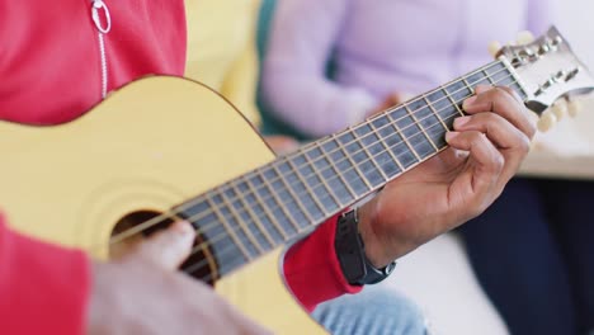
Operator: Need the guitar neck at (331, 173)'s length.
(A) 76 cm
(B) 35 cm
Robot: (B)
Operator: What would a ruler say the guitar sound hole at (149, 231) is, lengthwise?
(A) 10 cm
(B) 6 cm
Robot: (A)
